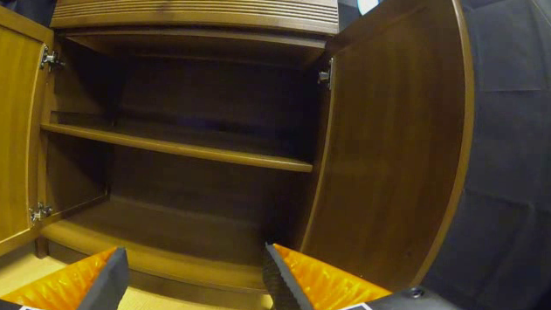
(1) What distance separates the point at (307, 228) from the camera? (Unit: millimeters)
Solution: approx. 442 millimeters
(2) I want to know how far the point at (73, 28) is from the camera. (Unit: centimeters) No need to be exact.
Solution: approx. 38 centimeters
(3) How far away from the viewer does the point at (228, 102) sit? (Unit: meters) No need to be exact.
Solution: approx. 0.82 meters
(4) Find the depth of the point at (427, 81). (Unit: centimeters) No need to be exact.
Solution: approx. 19 centimeters
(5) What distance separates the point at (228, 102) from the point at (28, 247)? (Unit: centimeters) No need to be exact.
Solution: approx. 75 centimeters
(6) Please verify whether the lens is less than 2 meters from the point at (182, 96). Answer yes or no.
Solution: yes
